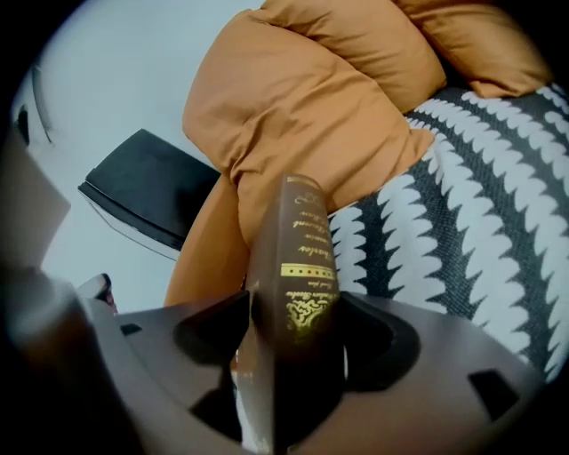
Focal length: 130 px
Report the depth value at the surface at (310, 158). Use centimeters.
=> 15.4 centimeters
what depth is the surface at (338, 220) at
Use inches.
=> 6.4 inches
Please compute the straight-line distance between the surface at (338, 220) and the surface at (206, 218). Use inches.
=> 11.1 inches
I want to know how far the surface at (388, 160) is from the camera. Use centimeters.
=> 11.8 centimeters
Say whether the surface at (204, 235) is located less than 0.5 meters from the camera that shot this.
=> yep
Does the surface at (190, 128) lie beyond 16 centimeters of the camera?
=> yep
